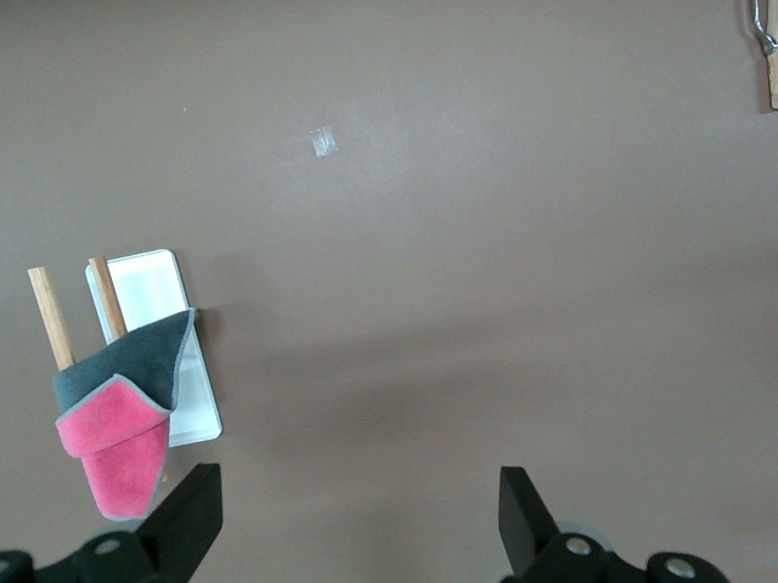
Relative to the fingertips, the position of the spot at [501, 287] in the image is higher.
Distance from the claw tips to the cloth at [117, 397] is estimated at 38.3cm.
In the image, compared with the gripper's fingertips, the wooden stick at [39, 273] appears higher.
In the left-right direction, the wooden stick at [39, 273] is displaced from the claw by 27.2cm left.
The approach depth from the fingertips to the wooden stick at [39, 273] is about 21.4cm.
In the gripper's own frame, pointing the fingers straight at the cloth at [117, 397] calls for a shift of 25.5cm left and 6.0cm down.
